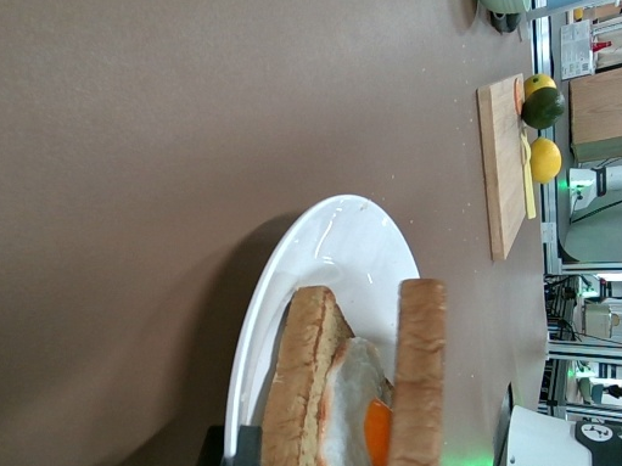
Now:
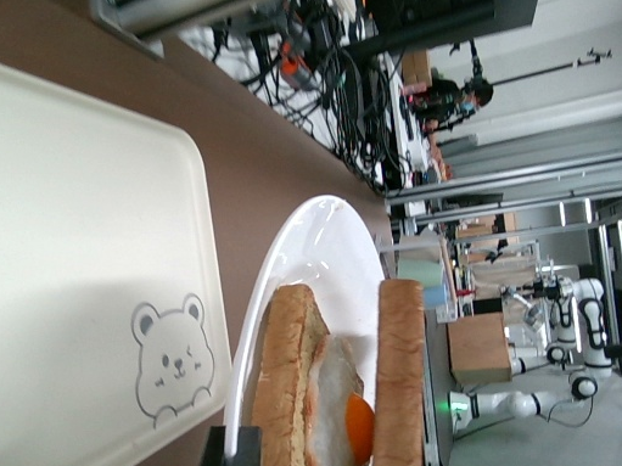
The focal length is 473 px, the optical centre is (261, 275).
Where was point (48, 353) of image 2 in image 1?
out of view
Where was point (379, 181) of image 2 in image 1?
out of view
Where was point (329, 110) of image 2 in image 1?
out of view
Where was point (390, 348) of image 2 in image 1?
moved
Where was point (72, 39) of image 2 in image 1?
out of view
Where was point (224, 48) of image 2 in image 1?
out of view
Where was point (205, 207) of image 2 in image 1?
out of view
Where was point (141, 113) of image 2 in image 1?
out of view
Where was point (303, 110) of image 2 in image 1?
out of view
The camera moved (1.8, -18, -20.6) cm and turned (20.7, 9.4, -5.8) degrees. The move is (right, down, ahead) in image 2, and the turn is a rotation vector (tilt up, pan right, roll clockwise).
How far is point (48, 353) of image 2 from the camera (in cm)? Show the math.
Same point in image 1: out of view, so can't triangulate
Estimated depth ≈ 29.4 cm
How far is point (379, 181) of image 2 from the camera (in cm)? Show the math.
Same point in image 1: out of view, so can't triangulate
Estimated depth ≈ 136.2 cm
